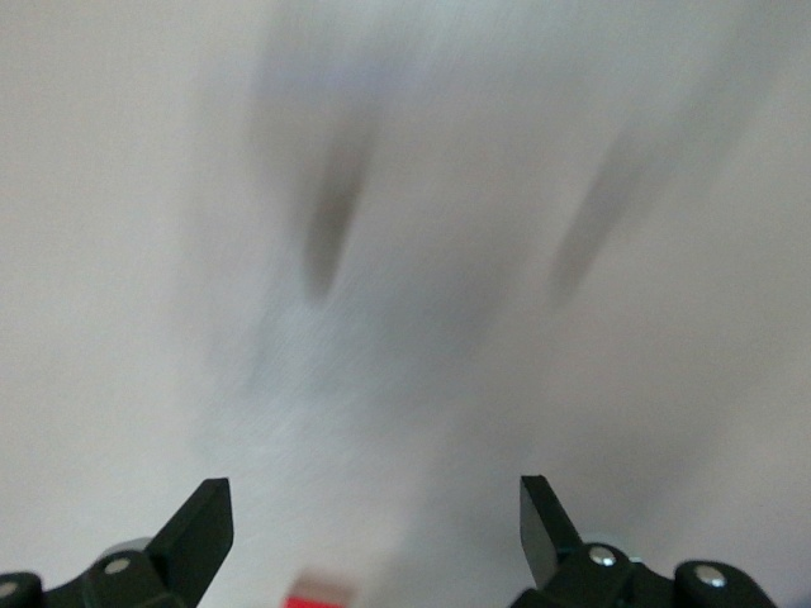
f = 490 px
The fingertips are 2.6 inches off the table.
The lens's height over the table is 7.2 inches.
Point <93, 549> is 0.0 inches above the table.
